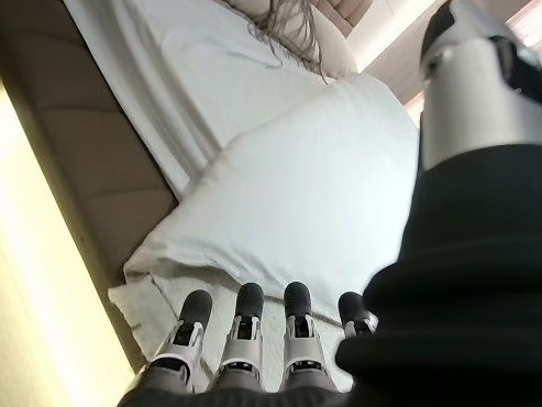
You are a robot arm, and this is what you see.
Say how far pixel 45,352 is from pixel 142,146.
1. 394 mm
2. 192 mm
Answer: 1
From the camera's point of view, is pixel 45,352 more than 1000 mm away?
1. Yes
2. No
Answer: 2
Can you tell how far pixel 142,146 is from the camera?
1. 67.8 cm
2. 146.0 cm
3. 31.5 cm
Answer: 1
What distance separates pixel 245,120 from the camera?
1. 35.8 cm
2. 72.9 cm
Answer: 2
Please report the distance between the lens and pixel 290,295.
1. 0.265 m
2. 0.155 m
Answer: 2
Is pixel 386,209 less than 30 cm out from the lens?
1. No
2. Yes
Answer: 1
